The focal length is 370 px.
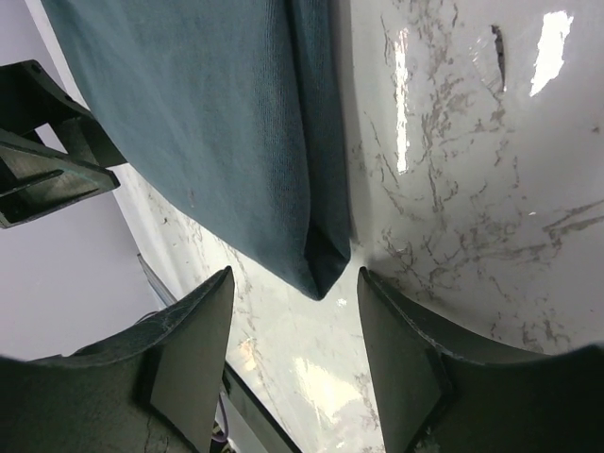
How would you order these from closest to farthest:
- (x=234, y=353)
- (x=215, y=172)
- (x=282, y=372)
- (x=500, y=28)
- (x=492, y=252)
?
(x=500, y=28), (x=492, y=252), (x=215, y=172), (x=282, y=372), (x=234, y=353)

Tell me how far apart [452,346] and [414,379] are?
0.040 ft

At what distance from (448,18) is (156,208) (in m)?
0.403

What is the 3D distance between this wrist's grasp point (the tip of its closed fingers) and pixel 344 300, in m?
0.037

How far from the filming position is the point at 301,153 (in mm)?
119

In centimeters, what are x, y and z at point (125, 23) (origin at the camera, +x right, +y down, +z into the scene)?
(-8.2, -9.6, 17.1)

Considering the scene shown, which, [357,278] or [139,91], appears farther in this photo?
[139,91]

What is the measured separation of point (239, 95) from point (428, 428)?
0.354 feet

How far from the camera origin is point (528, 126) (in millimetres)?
79

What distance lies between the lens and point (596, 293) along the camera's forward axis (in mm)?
82

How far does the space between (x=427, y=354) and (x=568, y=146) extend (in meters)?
0.051

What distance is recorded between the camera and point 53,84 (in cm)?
31.4

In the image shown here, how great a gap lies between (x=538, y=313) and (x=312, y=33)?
0.099 meters

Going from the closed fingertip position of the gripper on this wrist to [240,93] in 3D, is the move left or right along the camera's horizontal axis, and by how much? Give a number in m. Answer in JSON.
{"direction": "left", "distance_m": 0.018}

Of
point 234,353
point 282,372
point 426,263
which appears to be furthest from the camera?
point 234,353

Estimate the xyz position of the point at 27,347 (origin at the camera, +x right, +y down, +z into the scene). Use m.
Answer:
(-0.564, 0.249, 0.755)

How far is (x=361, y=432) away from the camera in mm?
231

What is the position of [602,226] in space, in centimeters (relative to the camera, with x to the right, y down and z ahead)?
(6.3, 0.0, 7.6)

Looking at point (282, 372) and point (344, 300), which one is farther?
point (282, 372)

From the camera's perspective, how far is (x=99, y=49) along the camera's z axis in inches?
8.49

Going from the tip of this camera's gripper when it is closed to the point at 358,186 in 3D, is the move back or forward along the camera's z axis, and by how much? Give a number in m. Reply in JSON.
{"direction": "back", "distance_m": 0.018}

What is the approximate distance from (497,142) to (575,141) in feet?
0.051

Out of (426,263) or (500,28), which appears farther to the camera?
(426,263)

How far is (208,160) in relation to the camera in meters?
0.159

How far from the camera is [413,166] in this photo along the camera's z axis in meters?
0.108

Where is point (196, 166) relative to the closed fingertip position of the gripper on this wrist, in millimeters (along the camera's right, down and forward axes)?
(-46, -49, 22)

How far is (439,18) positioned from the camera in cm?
8.3
